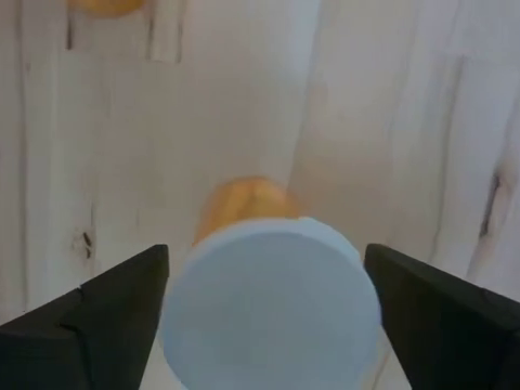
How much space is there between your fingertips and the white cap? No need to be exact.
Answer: The Euclidean distance from the gripper fingertips to the white cap is 41 mm.
